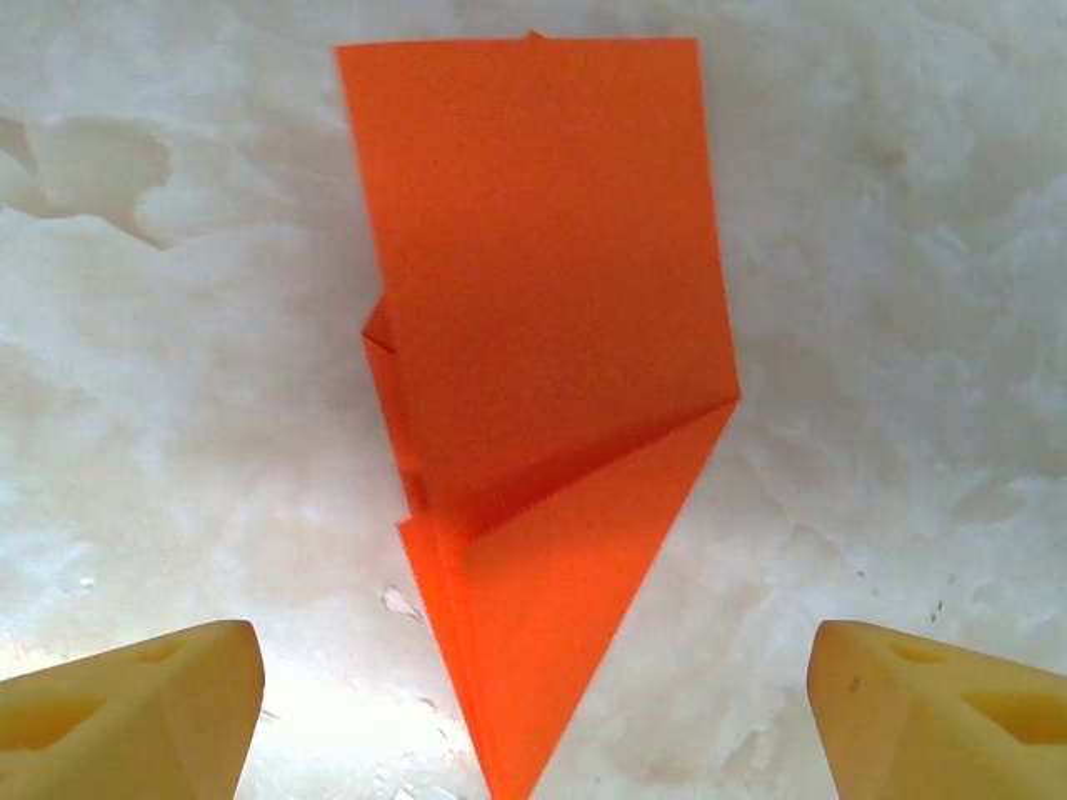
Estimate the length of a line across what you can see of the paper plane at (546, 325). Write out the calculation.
Actual size ≈ 16.1 cm
Endpoints: (512, 41), (590, 680)
Size in the image = √((590 - 512)² + (680 - 41)²) = 644 px
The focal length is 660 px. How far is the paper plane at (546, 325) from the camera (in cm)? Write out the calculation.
Depth = focal length · actual size / size in the image = 660 · 16.1 / 644 = 16.5 cm
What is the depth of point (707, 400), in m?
0.185
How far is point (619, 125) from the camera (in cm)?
15.8
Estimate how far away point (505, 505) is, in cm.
15.7
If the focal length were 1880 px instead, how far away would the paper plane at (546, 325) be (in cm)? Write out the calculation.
Depth = focal length · actual size / size in the image = 1880 · 16.1 / 644 = 47.0 cm
